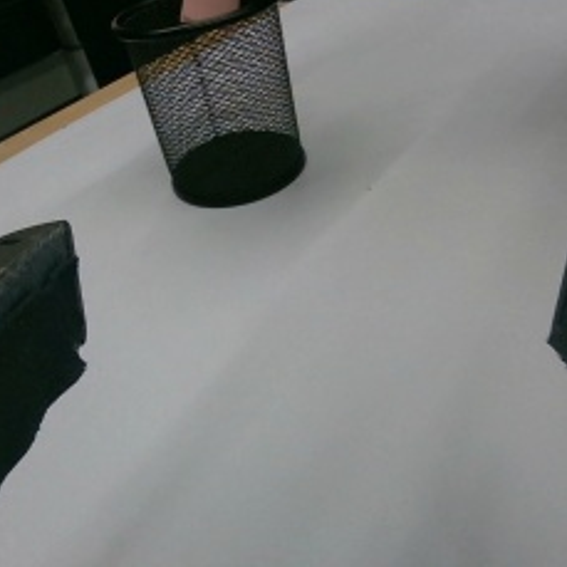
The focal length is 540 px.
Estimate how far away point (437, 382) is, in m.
0.191
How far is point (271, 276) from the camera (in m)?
0.251
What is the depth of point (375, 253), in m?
0.251
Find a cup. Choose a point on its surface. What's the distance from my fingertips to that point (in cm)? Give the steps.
Where the fingertips would meet: pixel (327, 279), depth ~ 11.2 cm
Cup: pixel (226, 95), depth ~ 27.0 cm
Ahead = object depth - fingertip depth = 27.0 - 11.2 = 15.8 cm
Right of the fingertips ~ -3.7 cm
Down from the fingertips ~ -9.0 cm
Straight-line distance = sqrt(ahead**2 + right**2 + down**2) = sqrt(15.8**2 + (-3.7)**2 + (-9.0)**2) = 18.6 cm
